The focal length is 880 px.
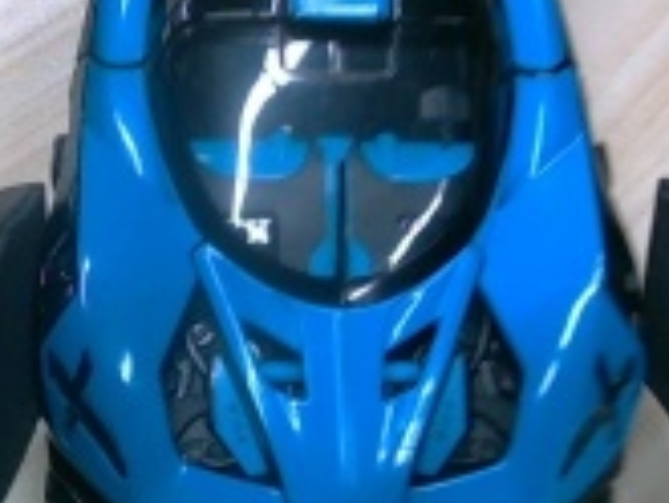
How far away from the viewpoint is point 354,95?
0.298 ft

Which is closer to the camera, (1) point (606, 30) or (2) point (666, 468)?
(2) point (666, 468)

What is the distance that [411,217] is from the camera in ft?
0.29

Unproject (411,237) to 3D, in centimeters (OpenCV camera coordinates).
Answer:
(0.7, -0.2, 8.7)

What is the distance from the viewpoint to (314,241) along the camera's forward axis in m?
0.09

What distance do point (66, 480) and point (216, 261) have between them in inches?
1.02

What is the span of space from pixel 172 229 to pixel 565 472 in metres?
0.04

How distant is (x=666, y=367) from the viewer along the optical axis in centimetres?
9.1

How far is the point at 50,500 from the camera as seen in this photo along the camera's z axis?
87mm

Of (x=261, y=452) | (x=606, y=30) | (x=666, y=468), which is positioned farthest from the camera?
(x=606, y=30)

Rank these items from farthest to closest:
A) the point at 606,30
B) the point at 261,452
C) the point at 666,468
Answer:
the point at 606,30, the point at 666,468, the point at 261,452

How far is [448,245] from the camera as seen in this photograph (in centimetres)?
8.7

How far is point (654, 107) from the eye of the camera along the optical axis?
14.2cm

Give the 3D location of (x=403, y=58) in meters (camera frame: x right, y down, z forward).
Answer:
(0.007, -0.020, 0.092)

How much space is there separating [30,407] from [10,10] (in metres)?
0.08

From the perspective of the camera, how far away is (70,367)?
0.08 m

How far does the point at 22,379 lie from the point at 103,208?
18 millimetres

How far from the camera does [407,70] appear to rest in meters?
0.09

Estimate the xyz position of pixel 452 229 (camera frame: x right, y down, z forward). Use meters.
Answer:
(0.011, -0.002, 0.088)

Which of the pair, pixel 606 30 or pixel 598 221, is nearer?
pixel 598 221

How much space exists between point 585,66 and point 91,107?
0.09 metres

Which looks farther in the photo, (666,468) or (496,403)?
(666,468)

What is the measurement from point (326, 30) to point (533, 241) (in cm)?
3.0
